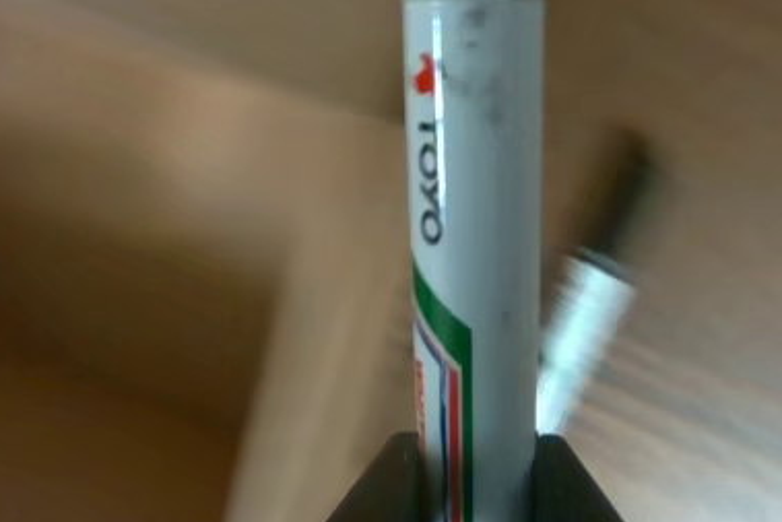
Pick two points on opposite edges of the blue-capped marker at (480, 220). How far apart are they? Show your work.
Actual size ≈ 1.4 cm
Endpoints: (411, 220), (539, 220)
Apparent size = 539 − 411 = 128 px
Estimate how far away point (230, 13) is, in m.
0.235
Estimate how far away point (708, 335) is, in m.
0.228
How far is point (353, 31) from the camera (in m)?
0.230
